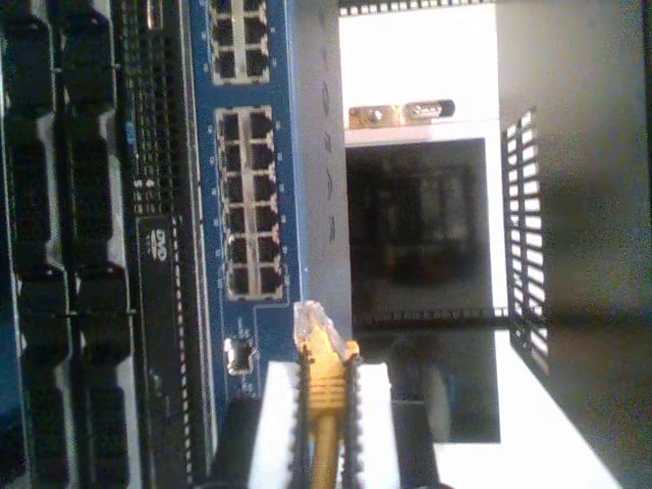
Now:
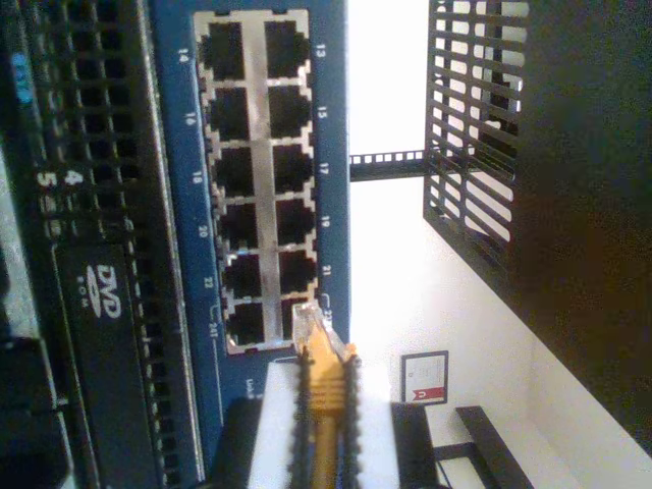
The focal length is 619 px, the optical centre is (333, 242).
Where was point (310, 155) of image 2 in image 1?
[274, 180]
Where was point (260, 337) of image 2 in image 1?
[246, 290]
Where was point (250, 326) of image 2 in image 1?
[241, 282]
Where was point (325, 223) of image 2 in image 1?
[283, 220]
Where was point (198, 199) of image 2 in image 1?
[213, 203]
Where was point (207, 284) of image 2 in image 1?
[217, 254]
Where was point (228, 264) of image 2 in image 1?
[229, 242]
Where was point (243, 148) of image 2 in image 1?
[238, 176]
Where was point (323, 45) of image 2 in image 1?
[279, 122]
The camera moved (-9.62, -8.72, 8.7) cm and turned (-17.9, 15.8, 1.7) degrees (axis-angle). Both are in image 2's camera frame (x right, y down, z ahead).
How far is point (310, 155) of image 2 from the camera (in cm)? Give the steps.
Match in image 1: (274, 180)
Lens distortion: small
Corrected for the turn = (274, 180) rotated by (17.9, -15.8, -1.7) degrees = (71, -38)
Shift in x = 71 - 310 = -239 px
Pixels from centre = 71 - 333 = -262 px
Depth = (focal length * move right - pixels from centre * move ahead) / shift = (619 * (-9.62) - (-262) * 8.7) / (-239) = (-5954.78 - (-2279.4)) / (-239) = -3675.38 / (-239) = 15.4 cm
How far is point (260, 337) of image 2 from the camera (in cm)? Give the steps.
Match in image 1: (246, 290)
Lens distortion: small
Corrected for the turn = (246, 290) rotated by (17.9, -15.8, -1.7) degrees = (52, 94)
Shift in y = 94 - 337 = -243 px
Pixels from centre = 94 - 242 = -148 px
Depth = (focal length * move down - pixels from centre * move ahead) / shift = (619 * (-8.72) - (-148) * 8.7) / (-243) = (-5397.68 - (-1287.6)) / (-243) = -4110.08 / (-243) = 16.9 cm
